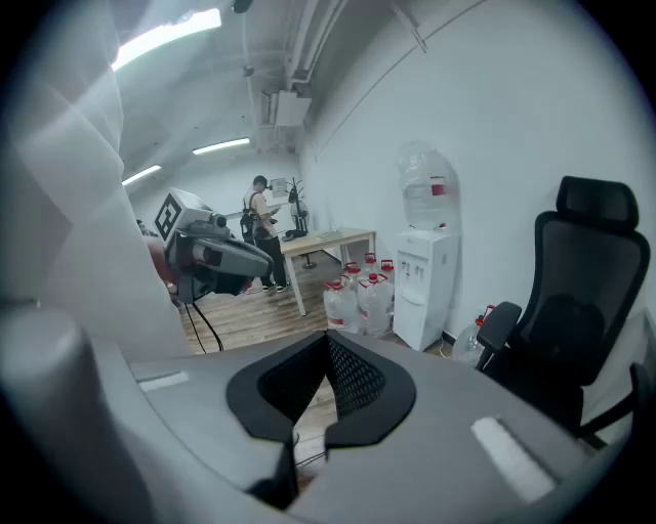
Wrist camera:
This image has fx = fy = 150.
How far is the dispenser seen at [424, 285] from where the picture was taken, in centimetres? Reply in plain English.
83.0 cm from the camera.

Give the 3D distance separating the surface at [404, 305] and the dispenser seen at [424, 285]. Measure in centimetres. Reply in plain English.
About 26.4 cm apart.

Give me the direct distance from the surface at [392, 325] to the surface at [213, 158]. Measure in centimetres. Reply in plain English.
I get 542.9 cm.

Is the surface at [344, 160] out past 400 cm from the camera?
No

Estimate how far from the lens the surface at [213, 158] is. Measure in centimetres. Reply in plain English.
Maybe 327.6 cm.

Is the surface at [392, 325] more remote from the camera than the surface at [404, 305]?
Yes

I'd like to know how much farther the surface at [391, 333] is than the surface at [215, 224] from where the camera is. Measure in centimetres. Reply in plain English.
That's about 100.5 cm.

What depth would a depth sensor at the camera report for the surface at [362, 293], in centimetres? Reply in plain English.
Estimated at 117.9 cm.

